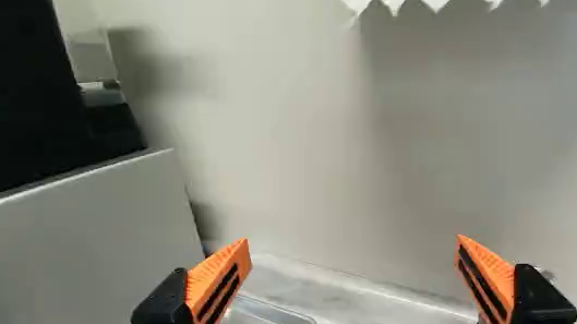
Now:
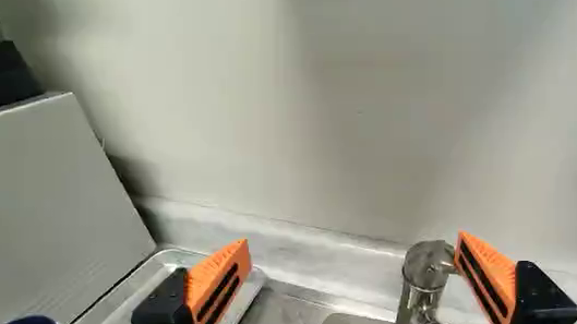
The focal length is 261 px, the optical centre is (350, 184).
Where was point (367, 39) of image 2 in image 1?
[439, 114]
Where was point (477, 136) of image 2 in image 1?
[543, 200]
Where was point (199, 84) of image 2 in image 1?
[279, 144]
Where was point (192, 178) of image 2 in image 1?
[256, 225]
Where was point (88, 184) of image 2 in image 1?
[171, 228]
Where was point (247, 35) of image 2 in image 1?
[330, 107]
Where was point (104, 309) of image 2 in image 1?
out of view
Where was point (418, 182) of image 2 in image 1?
[481, 240]
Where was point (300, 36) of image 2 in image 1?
[378, 109]
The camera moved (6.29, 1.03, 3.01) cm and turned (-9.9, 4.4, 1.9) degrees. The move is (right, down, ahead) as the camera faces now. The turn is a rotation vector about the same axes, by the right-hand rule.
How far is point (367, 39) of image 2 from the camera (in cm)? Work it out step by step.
Same point in image 1: (439, 114)
Lens distortion: small
Without the rotation = (439, 114) rotated by (9.9, -4.4, -1.9) degrees = (419, 62)
Shift in x = 419 - 367 = 52 px
Pixels from centre = 419 - 350 = 69 px
Depth = (focal length · move right - pixels from centre · move ahead) / shift = (261 · 6.29 - 69 · 3.01) / 52 = (1641.69 - 207.69) / 52 = 1434 / 52 = 27.6 cm
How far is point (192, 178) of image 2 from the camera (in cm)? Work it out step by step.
Same point in image 1: (256, 225)
Lens distortion: small
Without the rotation = (256, 225) rotated by (9.9, -4.4, -1.9) degrees = (235, 184)
Shift in x = 235 - 192 = 43 px
Pixels from centre = 235 - 350 = -115 px
Depth = (focal length · move right - pixels from centre · move ahead) / shift = (261 · 6.29 - (-115) · 3.01) / 43 = (1641.69 - (-346.15)) / 43 = 1987.84 / 43 = 46.2 cm
